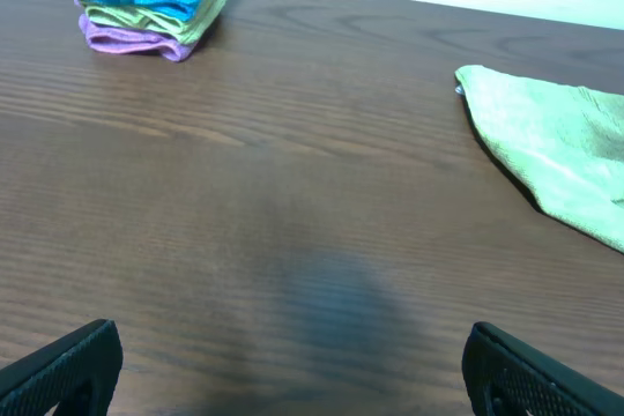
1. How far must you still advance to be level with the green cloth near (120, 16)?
About 312 mm.
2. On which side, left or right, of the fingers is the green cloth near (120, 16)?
Left.
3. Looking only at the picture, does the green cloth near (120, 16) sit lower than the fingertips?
No.
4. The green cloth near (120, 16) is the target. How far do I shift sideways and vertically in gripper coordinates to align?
Left: 155 mm, up: 80 mm.
